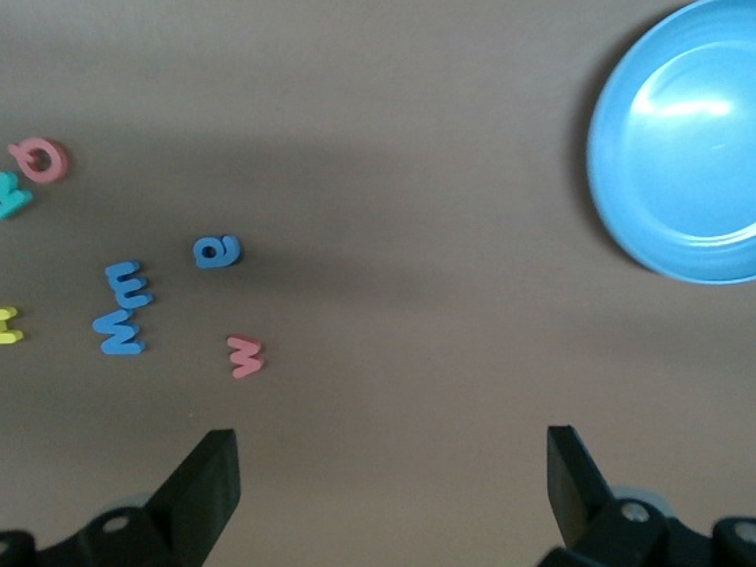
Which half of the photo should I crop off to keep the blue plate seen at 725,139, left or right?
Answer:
Left.
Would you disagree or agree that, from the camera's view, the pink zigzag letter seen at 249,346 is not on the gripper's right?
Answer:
Agree.
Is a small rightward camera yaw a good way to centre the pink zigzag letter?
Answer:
No.
